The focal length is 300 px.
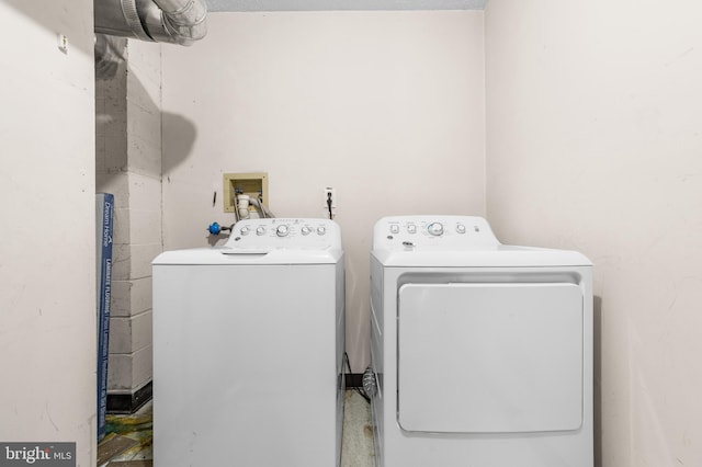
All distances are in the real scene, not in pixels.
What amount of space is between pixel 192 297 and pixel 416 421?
0.76 meters

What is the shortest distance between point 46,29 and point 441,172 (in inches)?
64.5

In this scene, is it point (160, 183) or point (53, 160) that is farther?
point (160, 183)

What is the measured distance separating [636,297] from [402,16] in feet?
5.69

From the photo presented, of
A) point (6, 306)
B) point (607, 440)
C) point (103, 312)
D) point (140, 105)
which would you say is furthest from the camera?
point (140, 105)

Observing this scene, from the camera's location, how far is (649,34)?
2.45ft

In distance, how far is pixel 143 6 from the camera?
1238mm

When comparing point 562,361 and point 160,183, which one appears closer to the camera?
point 562,361

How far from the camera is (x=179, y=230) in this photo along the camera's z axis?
1.73 m

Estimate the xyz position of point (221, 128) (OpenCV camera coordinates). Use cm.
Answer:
(-75, -60, 171)

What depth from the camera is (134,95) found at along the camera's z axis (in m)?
1.51

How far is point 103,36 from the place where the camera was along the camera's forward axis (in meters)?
1.35

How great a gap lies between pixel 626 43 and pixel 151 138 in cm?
203

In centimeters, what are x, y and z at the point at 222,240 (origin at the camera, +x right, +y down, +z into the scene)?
(-76, 4, 176)

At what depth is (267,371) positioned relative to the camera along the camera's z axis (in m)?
0.92

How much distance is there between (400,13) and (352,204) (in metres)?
1.12

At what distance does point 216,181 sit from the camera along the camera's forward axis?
1720 millimetres

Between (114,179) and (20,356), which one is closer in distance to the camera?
(20,356)

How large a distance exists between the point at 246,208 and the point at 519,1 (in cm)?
163

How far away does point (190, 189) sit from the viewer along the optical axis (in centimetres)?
172

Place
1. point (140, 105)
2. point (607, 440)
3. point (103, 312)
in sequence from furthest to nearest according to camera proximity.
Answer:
point (140, 105)
point (103, 312)
point (607, 440)

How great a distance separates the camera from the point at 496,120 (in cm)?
157

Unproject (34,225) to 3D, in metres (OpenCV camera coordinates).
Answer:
(-0.82, -0.02, 0.77)
